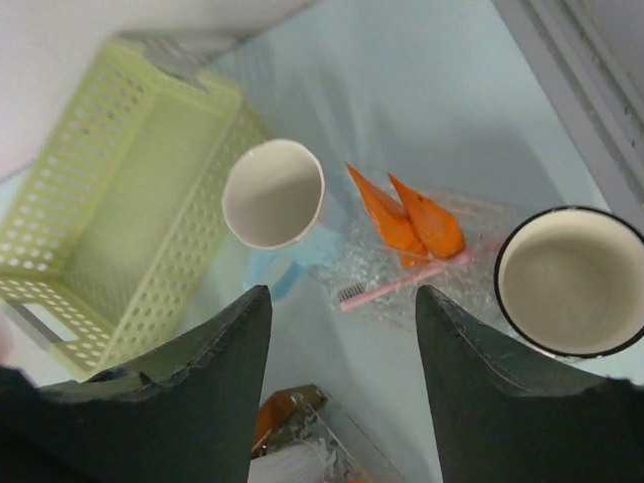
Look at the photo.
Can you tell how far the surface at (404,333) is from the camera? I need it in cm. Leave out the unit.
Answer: 36.7
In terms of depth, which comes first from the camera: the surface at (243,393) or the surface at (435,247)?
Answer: surface at (243,393)
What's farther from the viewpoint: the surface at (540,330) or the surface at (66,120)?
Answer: surface at (66,120)
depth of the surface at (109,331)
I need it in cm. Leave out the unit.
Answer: 47.1
